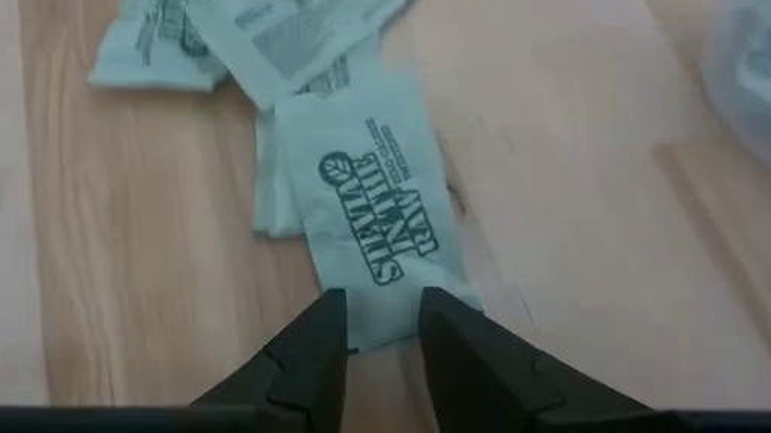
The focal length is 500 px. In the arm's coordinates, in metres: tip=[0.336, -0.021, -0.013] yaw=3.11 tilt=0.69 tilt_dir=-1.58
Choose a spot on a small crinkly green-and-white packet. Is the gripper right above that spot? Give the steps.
Small crinkly green-and-white packet: pixel (358, 134)
Where the gripper would land: (384, 311)
Error right in the image: about -0.005 m
Error up in the image: about 0.046 m
Image right, in the arm's axes = (cos(yaw), sin(yaw)) = (cos(3.11), sin(3.11)) = (-1.000, 0.032)
Image up, in the arm's axes = (-sin(yaw), cos(yaw)) = (-0.032, -1.000)
Move = error right * image right + error up * image up = -0.005 * (-1.000, 0.032) + 0.046 * (-0.032, -1.000) = (0.004, -0.046) m
Target = tip + move = (0.336, -0.021) + (0.004, -0.046) = (0.340, -0.067) m
Distance to move = sqrt(0.004^2 + (-0.046)^2) = 0.046 m
Lined up (within 0.02 m)? 0.046 >= 0.02, so no
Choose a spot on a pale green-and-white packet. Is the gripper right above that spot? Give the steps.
Pale green-and-white packet: pixel (277, 26)
Where the gripper would land: (384, 311)
Error right in the image: about -0.028 m
Error up in the image: about 0.079 m
Image right, in the arm's axes = (cos(yaw), sin(yaw)) = (cos(3.11), sin(3.11)) = (-1.000, 0.032)
Image up, in the arm's axes = (-sin(yaw), cos(yaw)) = (-0.032, -1.000)
Move = error right * image right + error up * image up = -0.028 * (-1.000, 0.032) + 0.079 * (-0.032, -1.000) = (0.025, -0.080) m
Target = tip + move = (0.336, -0.021) + (0.025, -0.080) = (0.361, -0.101) m
Distance to move = sqrt(0.025^2 + (-0.080)^2) = 0.084 m
Lined up (within 0.02 m)? 0.084 >= 0.02, so no
